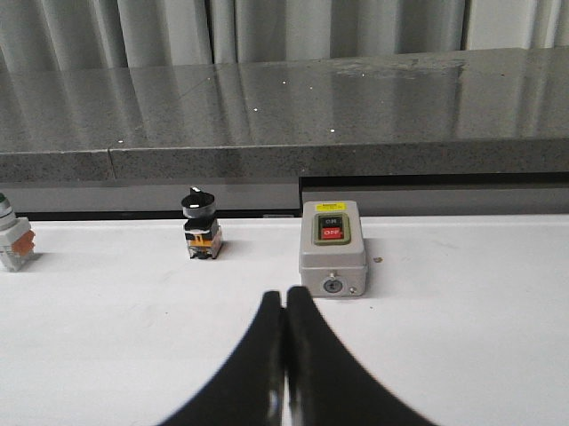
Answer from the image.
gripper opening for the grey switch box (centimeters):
5.7
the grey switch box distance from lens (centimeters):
38.5
